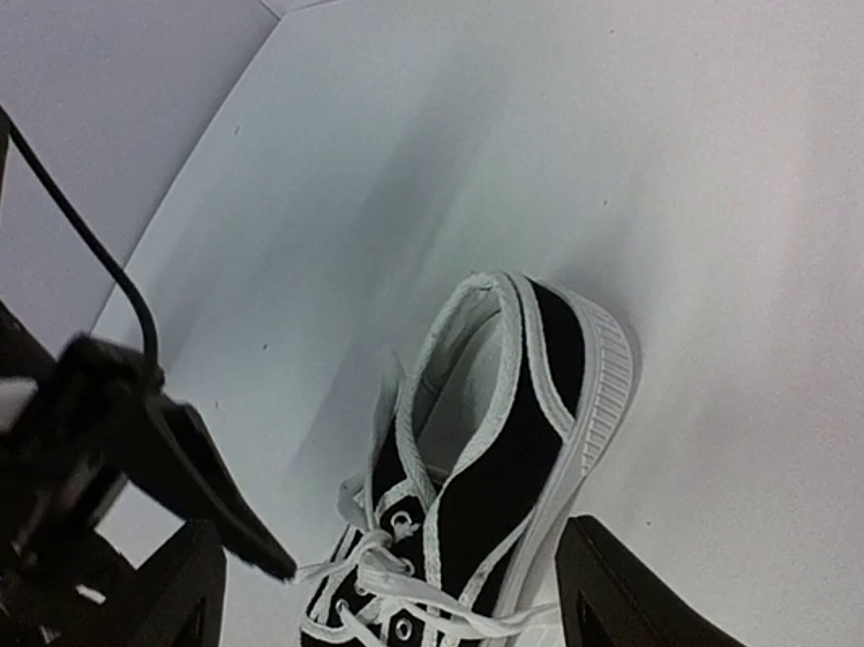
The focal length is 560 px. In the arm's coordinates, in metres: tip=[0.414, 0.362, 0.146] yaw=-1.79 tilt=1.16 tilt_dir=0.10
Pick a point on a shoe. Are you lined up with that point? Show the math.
Shoe: pixel (519, 445)
Where the gripper would land if lowered vertically: (610, 561)
Error right in the picture: about -0.009 m
Error up in the picture: about 0.041 m
Picture right, in the arm's axes = (cos(yaw), sin(yaw)) = (cos(-1.79), sin(-1.79)) = (-0.217, -0.976)
Picture up, in the arm's axes = (-sin(yaw), cos(yaw)) = (0.976, -0.217)
Move = error right * picture right + error up * picture up = -0.009 * (-0.217, -0.976) + 0.041 * (0.976, -0.217) = (0.042, 0.000) m
Goal = tip + move = (0.414, 0.362) + (0.042, 0.000) = (0.456, 0.362) m
Distance to move = sqrt(0.042^2 + 0.000^2) = 0.042 m
Lined up (within 0.02 m)? 0.042 >= 0.02, so no
